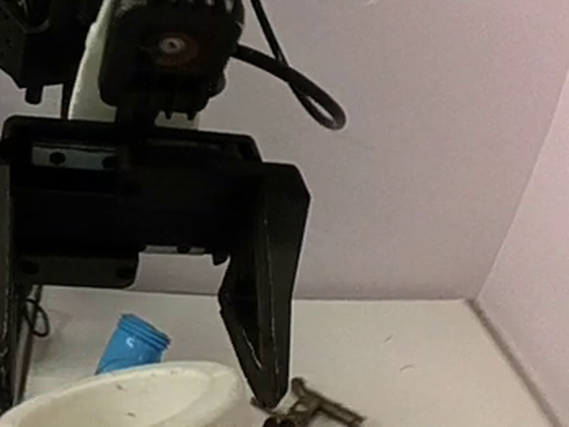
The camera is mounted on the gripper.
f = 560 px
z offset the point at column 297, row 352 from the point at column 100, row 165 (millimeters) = 572
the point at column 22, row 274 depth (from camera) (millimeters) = 203
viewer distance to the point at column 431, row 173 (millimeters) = 848
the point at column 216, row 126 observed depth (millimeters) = 719
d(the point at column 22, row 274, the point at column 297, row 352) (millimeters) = 602
